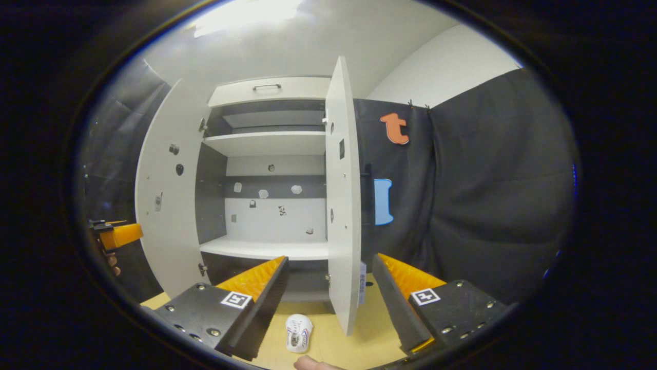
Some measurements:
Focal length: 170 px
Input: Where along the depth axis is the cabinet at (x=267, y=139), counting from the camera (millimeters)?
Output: Around 549mm.
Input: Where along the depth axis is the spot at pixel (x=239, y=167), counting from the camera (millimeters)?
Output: Around 730mm.
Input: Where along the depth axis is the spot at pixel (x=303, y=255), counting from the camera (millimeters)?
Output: Around 488mm.
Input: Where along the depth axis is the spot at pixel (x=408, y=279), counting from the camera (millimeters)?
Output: Around 93mm.
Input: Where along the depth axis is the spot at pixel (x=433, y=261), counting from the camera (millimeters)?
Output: Around 900mm.
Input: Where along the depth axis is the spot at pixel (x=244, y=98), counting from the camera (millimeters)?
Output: Around 491mm.
